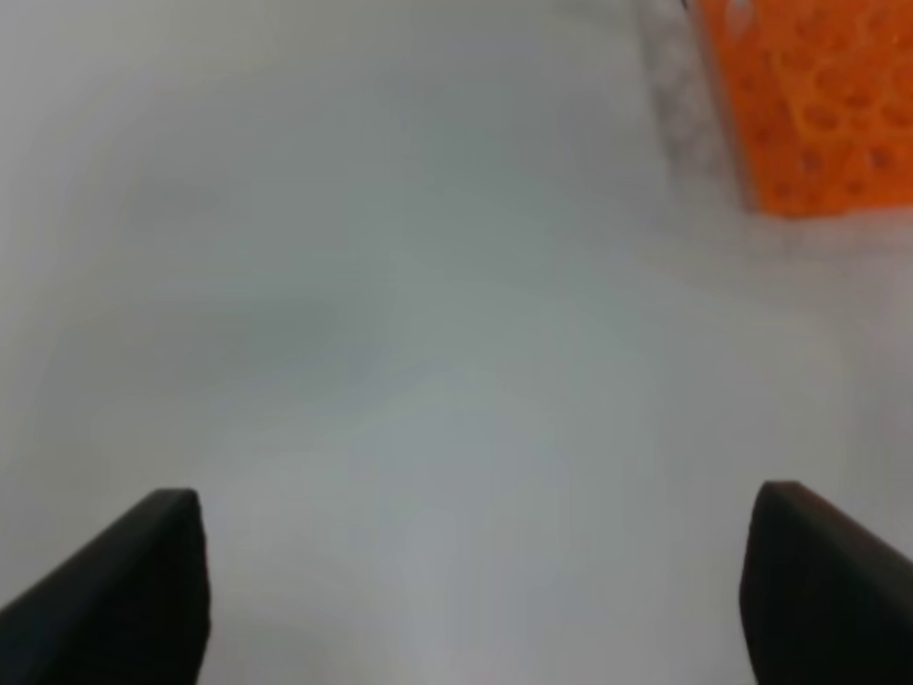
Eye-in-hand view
**Current distance from fingertips to the rack located at (838, 96)?**
36.7 cm

